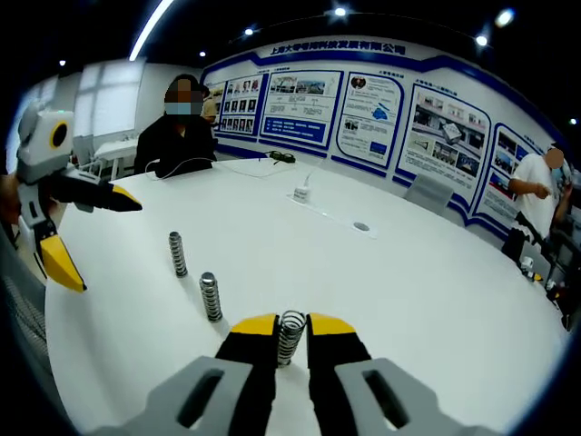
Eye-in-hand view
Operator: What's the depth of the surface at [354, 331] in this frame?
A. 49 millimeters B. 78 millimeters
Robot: B. 78 millimeters
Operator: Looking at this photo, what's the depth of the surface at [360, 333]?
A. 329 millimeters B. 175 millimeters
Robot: B. 175 millimeters
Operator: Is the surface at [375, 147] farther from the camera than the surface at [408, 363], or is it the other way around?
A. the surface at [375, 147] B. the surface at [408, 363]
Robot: A. the surface at [375, 147]
